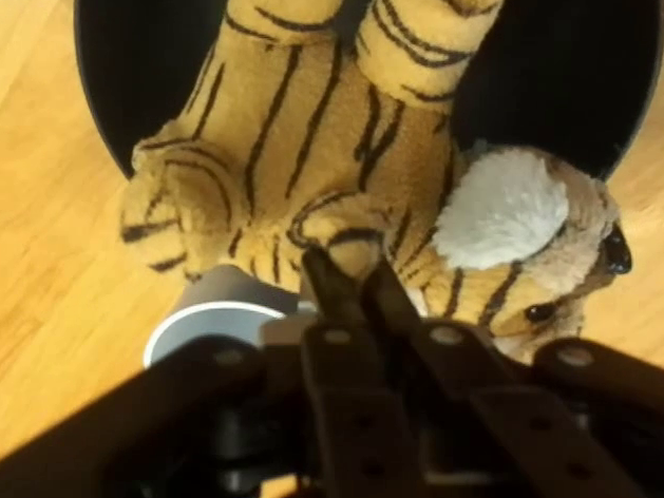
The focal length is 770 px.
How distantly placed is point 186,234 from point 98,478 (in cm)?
6.9

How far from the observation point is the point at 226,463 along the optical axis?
0.12m

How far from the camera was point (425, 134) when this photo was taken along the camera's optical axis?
0.17 metres

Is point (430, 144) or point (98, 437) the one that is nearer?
point (98, 437)

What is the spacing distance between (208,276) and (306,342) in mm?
171

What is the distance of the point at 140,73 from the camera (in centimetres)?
26.3

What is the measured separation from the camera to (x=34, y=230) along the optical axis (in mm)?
367

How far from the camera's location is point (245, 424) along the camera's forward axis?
12.0 cm

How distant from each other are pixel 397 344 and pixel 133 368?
30.1 cm

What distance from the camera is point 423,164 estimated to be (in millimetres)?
175

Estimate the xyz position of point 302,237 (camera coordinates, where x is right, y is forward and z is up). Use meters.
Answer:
(-0.007, 0.165, 0.002)

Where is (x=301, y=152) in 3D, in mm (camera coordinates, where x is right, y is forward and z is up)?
(-7, 168, 21)

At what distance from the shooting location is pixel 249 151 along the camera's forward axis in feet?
0.55

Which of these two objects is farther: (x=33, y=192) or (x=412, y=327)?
(x=33, y=192)

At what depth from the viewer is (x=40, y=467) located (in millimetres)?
91

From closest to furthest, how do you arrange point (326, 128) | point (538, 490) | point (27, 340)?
1. point (538, 490)
2. point (326, 128)
3. point (27, 340)

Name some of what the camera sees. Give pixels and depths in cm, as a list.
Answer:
- tiger (316, 119): 16.9 cm

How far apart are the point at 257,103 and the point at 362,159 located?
26mm
